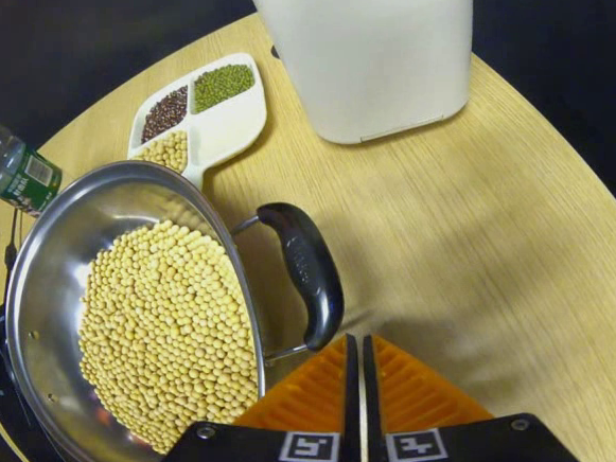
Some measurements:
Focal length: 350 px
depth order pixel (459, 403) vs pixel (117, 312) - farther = Pixel (117, 312)
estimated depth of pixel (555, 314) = 6.0 inches
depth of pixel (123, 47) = 15.8 inches
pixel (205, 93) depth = 12.2 inches
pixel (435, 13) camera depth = 5.1 inches
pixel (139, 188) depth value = 9.1 inches
